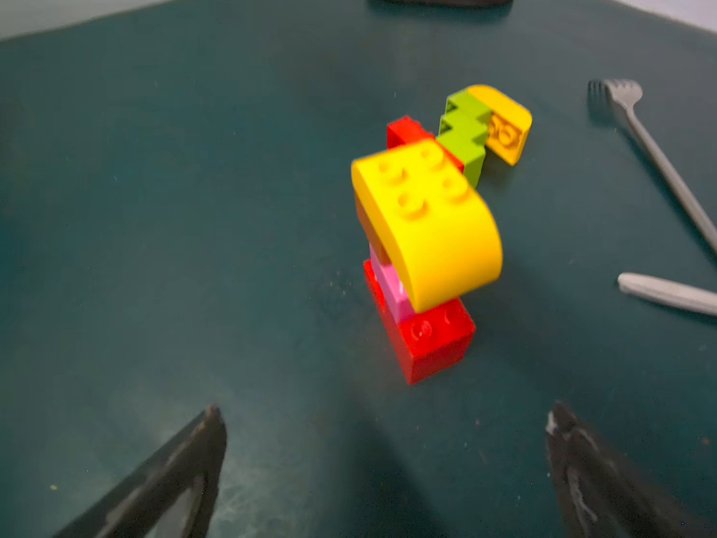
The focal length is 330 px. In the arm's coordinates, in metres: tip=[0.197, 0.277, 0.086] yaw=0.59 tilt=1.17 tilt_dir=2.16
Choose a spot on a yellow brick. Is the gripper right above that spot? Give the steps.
Yellow brick: at (430, 217)
Going straight down, the gripper lands at: (379, 468)
Offset right in the image ≈ 0.018 m
Offset up in the image ≈ 0.055 m
Image right, in the arm's axes = (cos(yaw), sin(yaw)) = (cos(0.59), sin(0.59)) = (0.831, 0.556)
Image up, in the arm's axes = (-sin(yaw), cos(yaw)) = (-0.556, 0.831)
Move = offset right · image right + offset up · image up = 0.018 · (0.831, 0.556) + 0.055 · (-0.556, 0.831) = (-0.016, 0.056) m
New position = tip + move = (0.197, 0.277) + (-0.016, 0.056) = (0.181, 0.333) m
Length of the move = √((-0.016)² + 0.056²) = 0.058 m
Lined up (within 0.02 m)? 0.058 ≥ 0.02, so no
